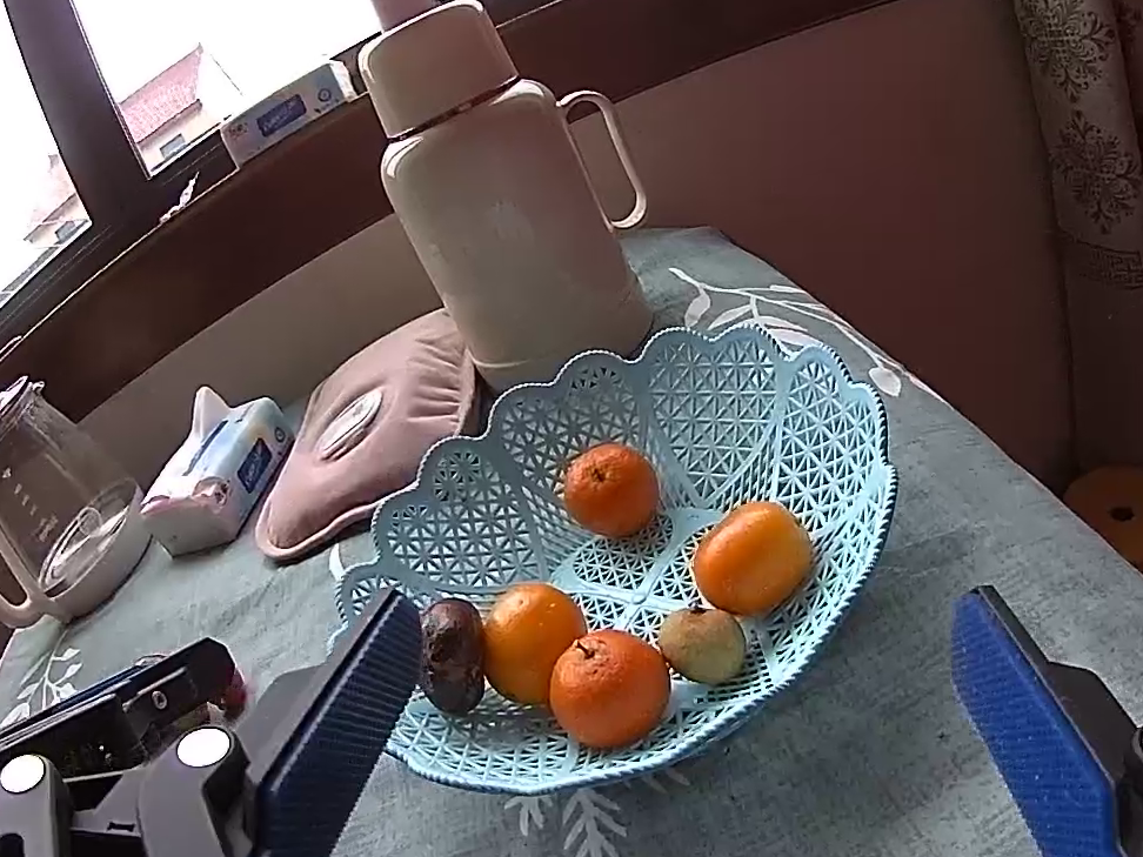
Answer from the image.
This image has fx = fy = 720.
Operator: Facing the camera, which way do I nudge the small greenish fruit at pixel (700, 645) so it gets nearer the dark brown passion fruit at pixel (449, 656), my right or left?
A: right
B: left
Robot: A
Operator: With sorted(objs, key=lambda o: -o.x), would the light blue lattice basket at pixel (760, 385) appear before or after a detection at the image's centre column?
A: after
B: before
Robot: B
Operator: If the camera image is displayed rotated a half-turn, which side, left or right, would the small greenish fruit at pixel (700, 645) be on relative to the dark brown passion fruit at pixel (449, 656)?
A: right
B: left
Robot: B
